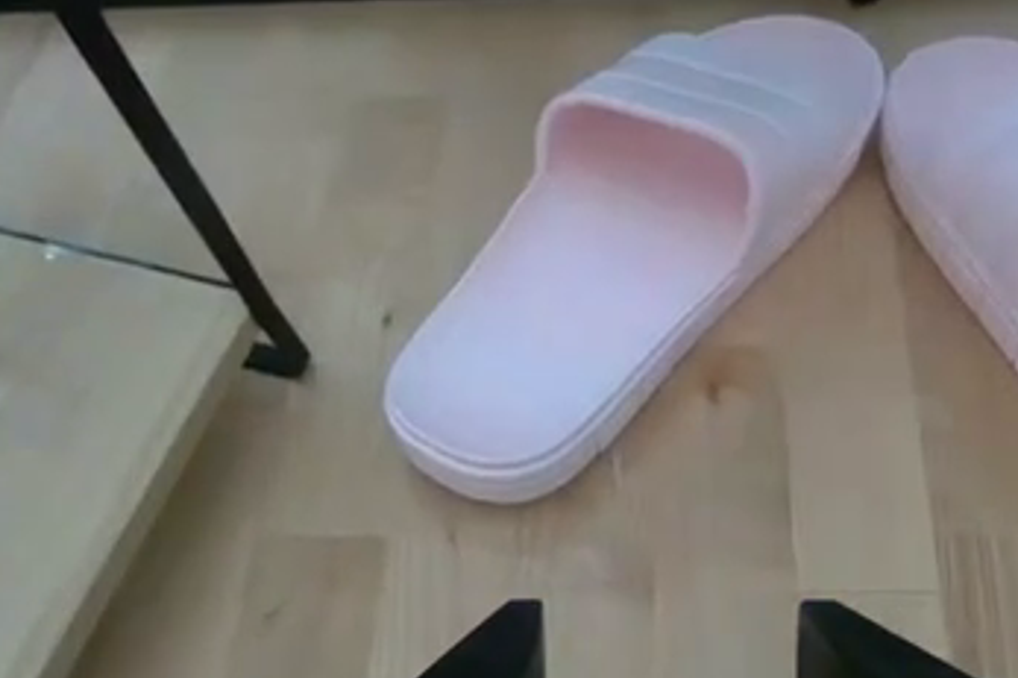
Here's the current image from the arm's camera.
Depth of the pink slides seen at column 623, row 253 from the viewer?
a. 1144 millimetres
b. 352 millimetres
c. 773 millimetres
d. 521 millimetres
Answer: b
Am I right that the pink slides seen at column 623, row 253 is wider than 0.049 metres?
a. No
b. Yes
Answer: b
